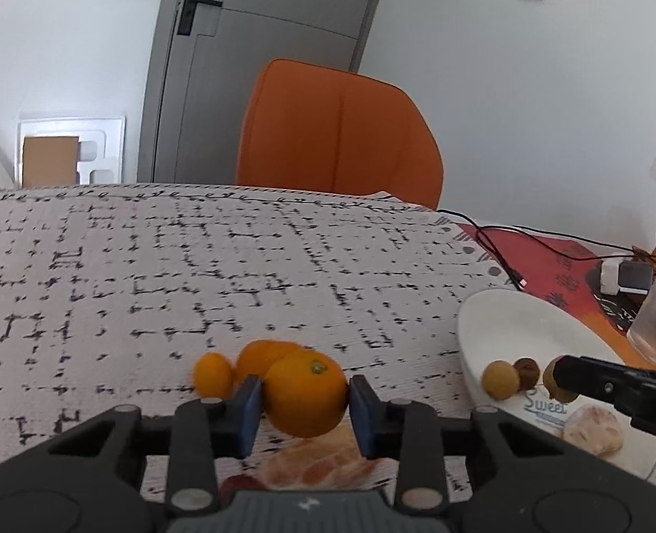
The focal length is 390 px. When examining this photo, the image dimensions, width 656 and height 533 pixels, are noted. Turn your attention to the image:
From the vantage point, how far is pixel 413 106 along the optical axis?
81.7 centimetres

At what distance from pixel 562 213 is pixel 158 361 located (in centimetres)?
95.6

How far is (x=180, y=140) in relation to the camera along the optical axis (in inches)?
58.20

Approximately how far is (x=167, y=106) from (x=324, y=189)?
993mm

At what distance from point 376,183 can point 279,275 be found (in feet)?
1.850

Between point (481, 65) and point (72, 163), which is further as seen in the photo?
point (72, 163)

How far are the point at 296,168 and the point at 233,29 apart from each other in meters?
1.033

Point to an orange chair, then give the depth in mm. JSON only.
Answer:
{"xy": [338, 133], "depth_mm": 764}

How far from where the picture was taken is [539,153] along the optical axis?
894 millimetres

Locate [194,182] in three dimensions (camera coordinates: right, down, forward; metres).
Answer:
(-0.572, -0.368, 1.605)

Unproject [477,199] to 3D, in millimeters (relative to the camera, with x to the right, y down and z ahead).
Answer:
(445, -204, 1100)

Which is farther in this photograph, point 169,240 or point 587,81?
point 587,81

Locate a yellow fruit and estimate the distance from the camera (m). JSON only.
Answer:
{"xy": [500, 379], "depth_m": 0.243}

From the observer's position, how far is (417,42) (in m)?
1.276

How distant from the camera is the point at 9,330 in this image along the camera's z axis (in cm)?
18.0

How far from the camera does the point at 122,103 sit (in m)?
1.296

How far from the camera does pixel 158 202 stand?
368mm

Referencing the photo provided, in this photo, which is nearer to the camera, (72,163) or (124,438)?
(124,438)

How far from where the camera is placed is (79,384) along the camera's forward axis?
171 millimetres

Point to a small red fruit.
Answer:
(239, 482)
